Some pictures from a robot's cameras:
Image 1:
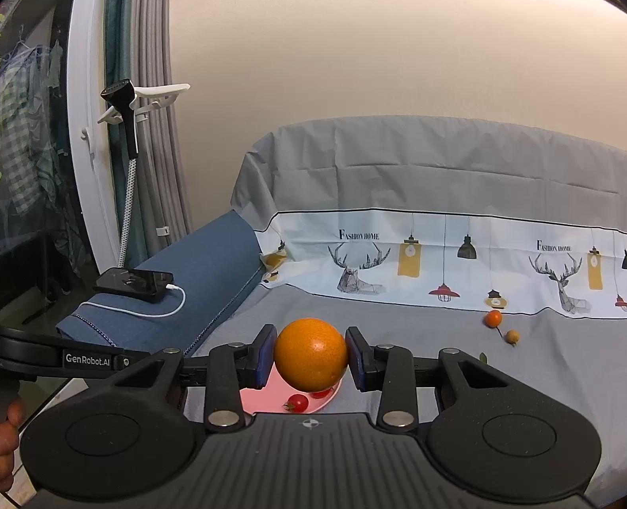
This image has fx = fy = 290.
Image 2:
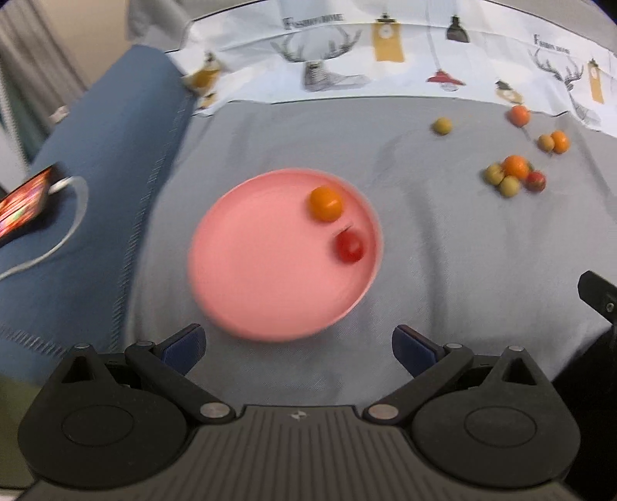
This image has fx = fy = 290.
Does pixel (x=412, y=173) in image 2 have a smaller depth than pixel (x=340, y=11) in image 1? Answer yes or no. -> yes
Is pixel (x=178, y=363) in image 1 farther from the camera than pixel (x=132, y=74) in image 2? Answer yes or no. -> no
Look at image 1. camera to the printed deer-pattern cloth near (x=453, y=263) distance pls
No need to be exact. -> about 76 cm
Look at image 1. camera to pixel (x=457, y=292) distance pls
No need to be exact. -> about 69 cm
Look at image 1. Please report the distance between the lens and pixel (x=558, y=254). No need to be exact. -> about 66 cm
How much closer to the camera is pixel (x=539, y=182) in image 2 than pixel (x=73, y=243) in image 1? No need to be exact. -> 127 cm
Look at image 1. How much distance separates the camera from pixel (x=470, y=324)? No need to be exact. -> about 58 cm
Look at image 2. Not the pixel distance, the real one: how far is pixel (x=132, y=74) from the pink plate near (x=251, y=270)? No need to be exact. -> about 40 cm
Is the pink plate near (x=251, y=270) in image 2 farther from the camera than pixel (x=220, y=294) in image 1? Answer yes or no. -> no
